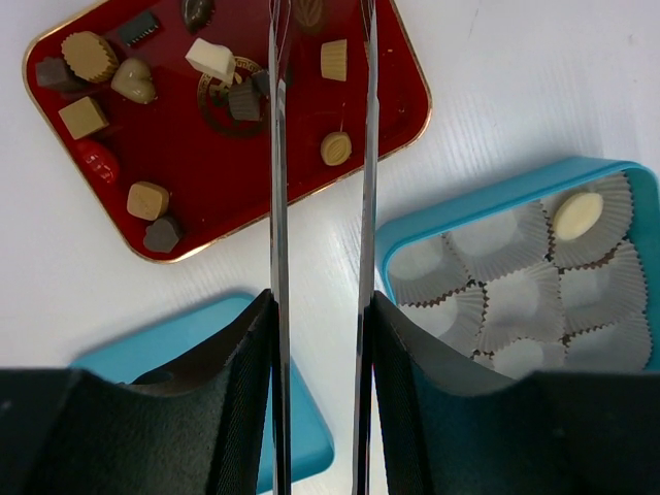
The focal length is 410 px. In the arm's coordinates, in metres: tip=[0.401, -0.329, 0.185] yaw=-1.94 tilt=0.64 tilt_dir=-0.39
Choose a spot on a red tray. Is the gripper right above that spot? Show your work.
Red tray: at (179, 143)
Spot straight below the gripper: (319, 222)
Error right in the image ≈ -0.101 m
Error up in the image ≈ 0.058 m
Image right, in the arm's axes = (cos(yaw), sin(yaw)) = (cos(-1.94), sin(-1.94)) = (-0.361, -0.933)
Image up, in the arm's axes = (-sin(yaw), cos(yaw)) = (0.933, -0.361)
Move = error right × image right + error up × image up = -0.101 × (-0.361, -0.933) + 0.058 × (0.933, -0.361) = (0.091, 0.073) m
Target = tip + move = (0.401, -0.329) + (0.091, 0.073) = (0.492, -0.256) m
Distance to move = √(0.091² + 0.073²) = 0.117 m
Lined up (within 0.02 m)? 0.117 ≥ 0.02, so no
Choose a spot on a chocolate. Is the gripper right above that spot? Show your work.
Chocolate: at (56, 76)
Spot straight below the gripper: (319, 222)
Error right in the image ≈ -0.168 m
Error up in the image ≈ 0.099 m
Image right, in the arm's axes = (cos(yaw), sin(yaw)) = (cos(-1.94), sin(-1.94)) = (-0.361, -0.933)
Image up, in the arm's axes = (-sin(yaw), cos(yaw)) = (0.933, -0.361)
Move = error right × image right + error up × image up = -0.168 × (-0.361, -0.933) + 0.099 × (0.933, -0.361) = (0.153, 0.121) m
Target = tip + move = (0.401, -0.329) + (0.153, 0.121) = (0.554, -0.208) m
Distance to move = √(0.153² + 0.121²) = 0.195 m
Lined up (within 0.02 m)? 0.195 ≥ 0.02, so no
